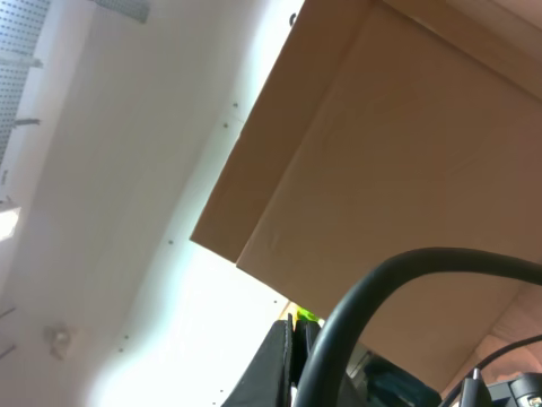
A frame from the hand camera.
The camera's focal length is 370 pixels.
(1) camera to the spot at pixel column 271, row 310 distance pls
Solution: approx. 248.8 centimetres
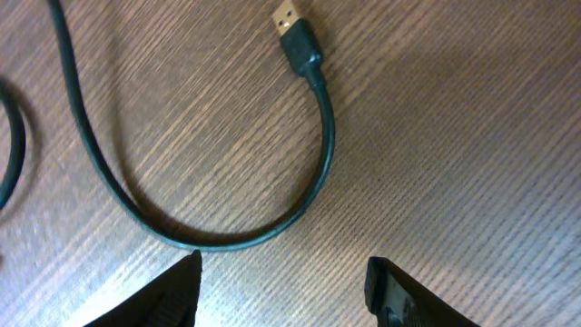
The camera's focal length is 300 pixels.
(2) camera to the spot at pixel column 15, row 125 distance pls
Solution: approx. 15.2 centimetres
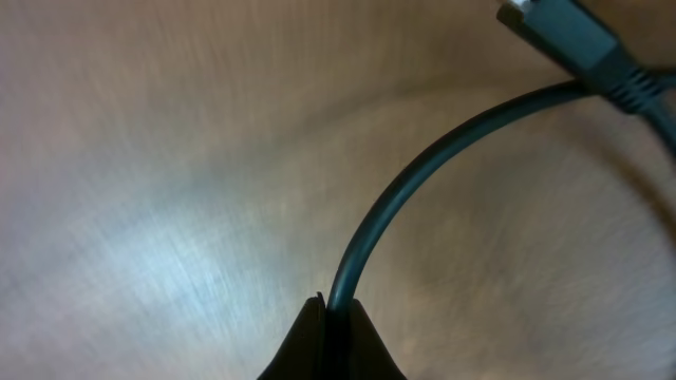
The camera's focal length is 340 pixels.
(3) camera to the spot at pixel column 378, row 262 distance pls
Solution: approx. 12.7 centimetres
